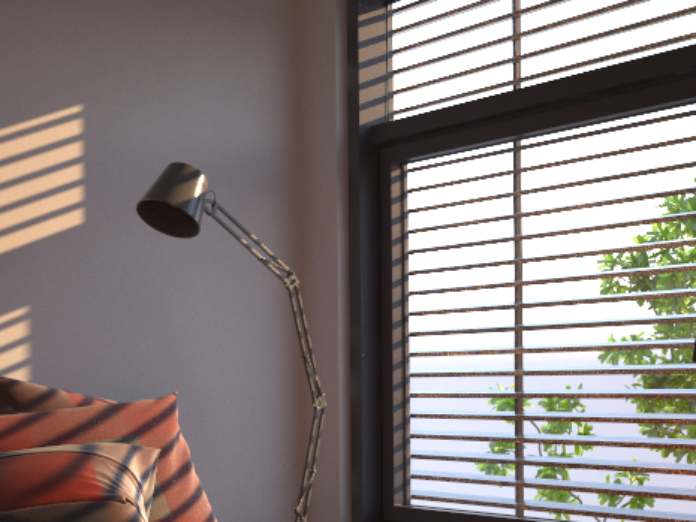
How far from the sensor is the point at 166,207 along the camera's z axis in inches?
153

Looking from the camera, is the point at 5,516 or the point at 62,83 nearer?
the point at 5,516

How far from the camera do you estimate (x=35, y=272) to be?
408 centimetres

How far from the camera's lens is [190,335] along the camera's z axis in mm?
4427

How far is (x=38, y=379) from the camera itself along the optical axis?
4.06 m

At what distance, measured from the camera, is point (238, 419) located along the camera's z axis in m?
4.52

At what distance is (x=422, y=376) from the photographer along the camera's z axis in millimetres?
4499

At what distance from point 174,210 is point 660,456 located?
156 cm

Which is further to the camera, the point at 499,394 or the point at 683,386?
the point at 499,394

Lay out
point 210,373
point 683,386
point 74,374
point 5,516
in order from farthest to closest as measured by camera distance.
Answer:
point 210,373 → point 74,374 → point 683,386 → point 5,516

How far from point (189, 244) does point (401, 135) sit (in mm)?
803

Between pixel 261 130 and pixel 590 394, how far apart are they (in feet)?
4.98

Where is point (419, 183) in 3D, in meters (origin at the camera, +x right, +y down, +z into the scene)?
(0.24, -0.26, 4.56)

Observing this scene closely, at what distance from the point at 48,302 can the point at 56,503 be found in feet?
4.14

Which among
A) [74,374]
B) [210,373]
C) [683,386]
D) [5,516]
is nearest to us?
[5,516]

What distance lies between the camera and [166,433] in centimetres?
361

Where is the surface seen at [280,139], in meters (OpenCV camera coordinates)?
(-0.24, -0.42, 4.73)

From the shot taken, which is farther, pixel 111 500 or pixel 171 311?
pixel 171 311

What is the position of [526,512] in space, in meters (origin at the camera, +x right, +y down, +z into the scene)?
(0.55, 0.78, 4.10)

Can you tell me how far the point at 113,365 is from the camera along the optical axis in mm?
4232

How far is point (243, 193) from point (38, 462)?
171 cm

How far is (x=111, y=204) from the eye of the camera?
4281 mm

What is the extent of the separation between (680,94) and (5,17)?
2000 millimetres
